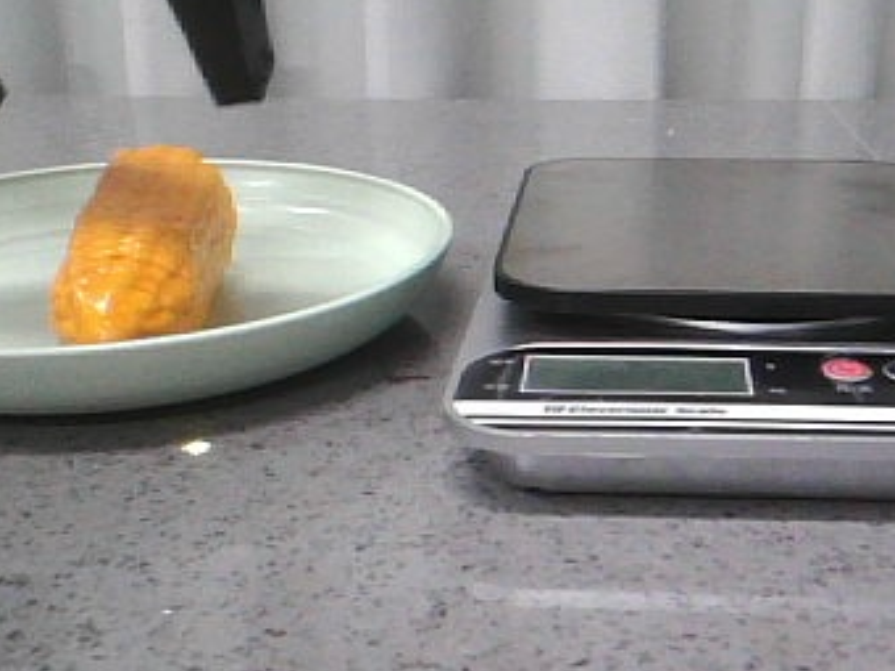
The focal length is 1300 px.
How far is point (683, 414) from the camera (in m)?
0.288
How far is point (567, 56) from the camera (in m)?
0.766
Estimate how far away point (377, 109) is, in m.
0.767
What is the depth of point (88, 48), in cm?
83.5
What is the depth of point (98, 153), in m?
0.866
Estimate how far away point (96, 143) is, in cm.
86.0
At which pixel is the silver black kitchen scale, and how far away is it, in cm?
(717, 314), 32.3 cm
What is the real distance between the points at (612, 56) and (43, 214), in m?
0.384
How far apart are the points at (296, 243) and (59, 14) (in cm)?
46.9
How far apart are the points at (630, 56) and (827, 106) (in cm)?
12.0
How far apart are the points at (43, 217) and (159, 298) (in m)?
0.171
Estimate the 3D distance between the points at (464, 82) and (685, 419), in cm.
57.9
